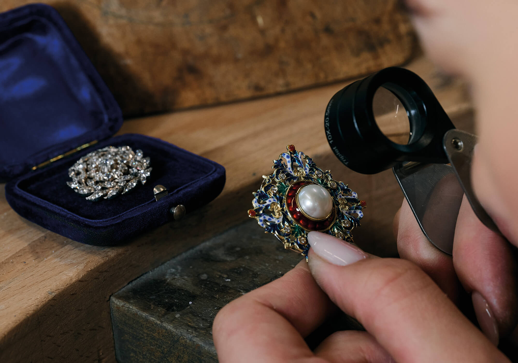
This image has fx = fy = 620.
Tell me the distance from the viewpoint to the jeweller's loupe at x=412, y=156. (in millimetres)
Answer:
159
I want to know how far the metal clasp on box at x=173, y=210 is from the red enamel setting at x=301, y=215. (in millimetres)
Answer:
55
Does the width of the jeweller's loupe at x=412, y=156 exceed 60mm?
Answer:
No
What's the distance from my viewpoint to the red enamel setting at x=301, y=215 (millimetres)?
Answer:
170
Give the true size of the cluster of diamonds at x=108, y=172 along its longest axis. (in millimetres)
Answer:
30
